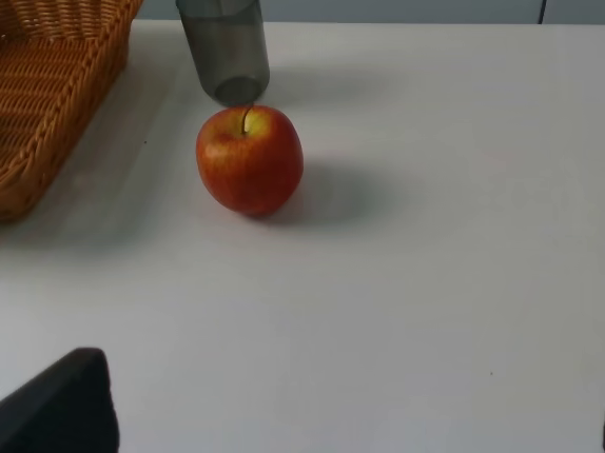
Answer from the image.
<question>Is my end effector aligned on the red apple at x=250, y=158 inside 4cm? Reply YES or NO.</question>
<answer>NO</answer>
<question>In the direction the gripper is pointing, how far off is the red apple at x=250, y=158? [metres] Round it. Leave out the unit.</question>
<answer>0.33</answer>
